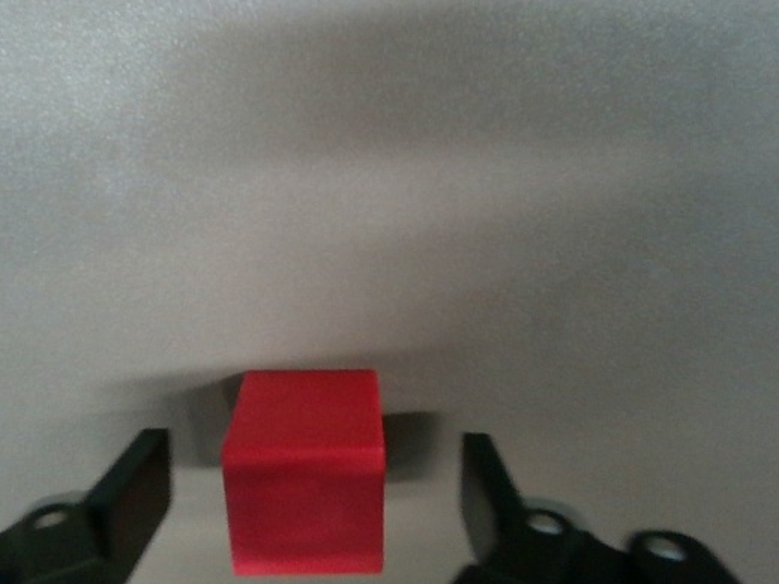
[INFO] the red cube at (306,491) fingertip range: 1.4 inches
